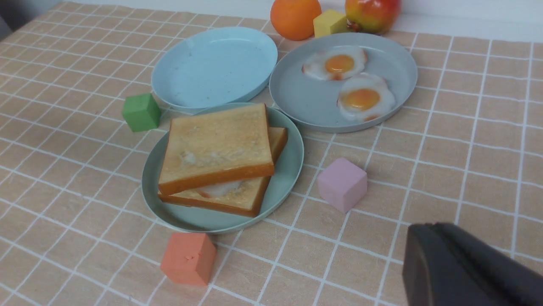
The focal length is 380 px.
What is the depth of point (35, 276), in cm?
39.9
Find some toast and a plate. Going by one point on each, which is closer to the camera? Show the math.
Toast: at (217, 149), depth ~ 40.9 cm
Plate: at (304, 96), depth ~ 50.5 cm
Comparison: 40.9 < 50.5
Answer: toast
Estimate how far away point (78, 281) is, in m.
0.386
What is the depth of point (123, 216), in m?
0.430
